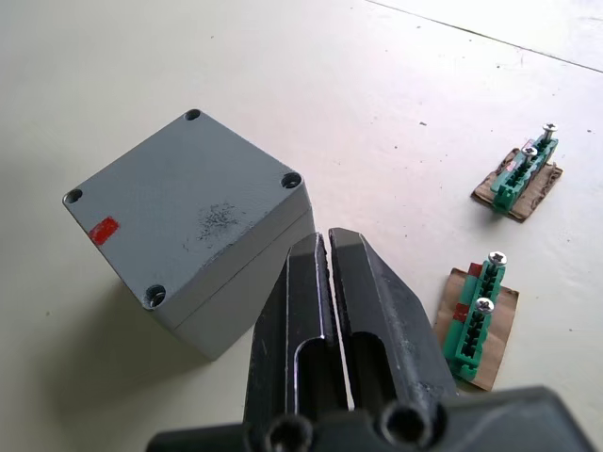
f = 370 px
The camera's distance to the lid located at (x=188, y=202) comes out to 13.4 cm.
The width across the lid located at (x=188, y=202) works out to 6.8 cm.
